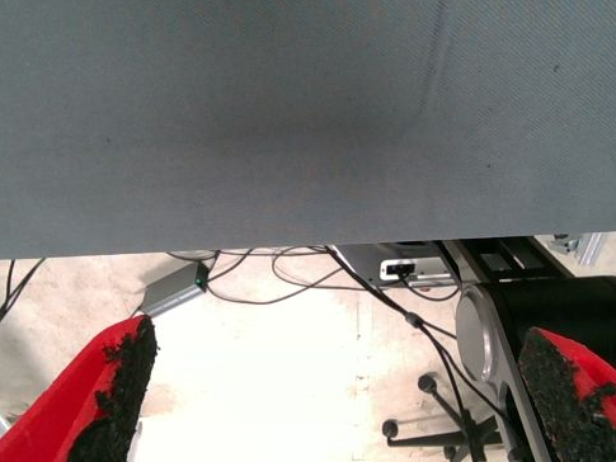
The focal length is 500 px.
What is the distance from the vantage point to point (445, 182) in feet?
0.70

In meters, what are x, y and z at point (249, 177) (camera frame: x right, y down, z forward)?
(-0.025, -0.023, 0.207)

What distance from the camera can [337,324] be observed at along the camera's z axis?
5.347 ft

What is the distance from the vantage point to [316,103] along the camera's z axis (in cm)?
18.7

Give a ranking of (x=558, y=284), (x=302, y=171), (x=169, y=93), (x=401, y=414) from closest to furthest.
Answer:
1. (x=169, y=93)
2. (x=302, y=171)
3. (x=558, y=284)
4. (x=401, y=414)

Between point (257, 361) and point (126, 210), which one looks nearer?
point (126, 210)

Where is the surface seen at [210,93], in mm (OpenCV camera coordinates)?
(-36, -51, 182)

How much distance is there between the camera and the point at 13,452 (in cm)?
6.1

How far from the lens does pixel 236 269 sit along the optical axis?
1.45 metres

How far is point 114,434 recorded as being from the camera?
7.4 cm

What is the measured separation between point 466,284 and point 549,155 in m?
0.41

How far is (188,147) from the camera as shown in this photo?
196 mm

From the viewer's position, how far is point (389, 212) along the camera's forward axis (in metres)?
0.22

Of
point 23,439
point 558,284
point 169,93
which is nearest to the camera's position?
point 23,439

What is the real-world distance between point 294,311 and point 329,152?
4.608 ft

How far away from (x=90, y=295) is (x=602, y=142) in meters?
1.54

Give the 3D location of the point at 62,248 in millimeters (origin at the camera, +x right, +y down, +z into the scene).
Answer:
(-114, 8, 225)

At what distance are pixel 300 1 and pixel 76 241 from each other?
0.475 feet

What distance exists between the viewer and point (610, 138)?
8.10 inches

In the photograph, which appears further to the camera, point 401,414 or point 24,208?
point 401,414

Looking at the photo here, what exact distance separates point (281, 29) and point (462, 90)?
72 mm

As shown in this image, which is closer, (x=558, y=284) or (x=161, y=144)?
(x=161, y=144)

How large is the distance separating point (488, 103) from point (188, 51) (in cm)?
11.4
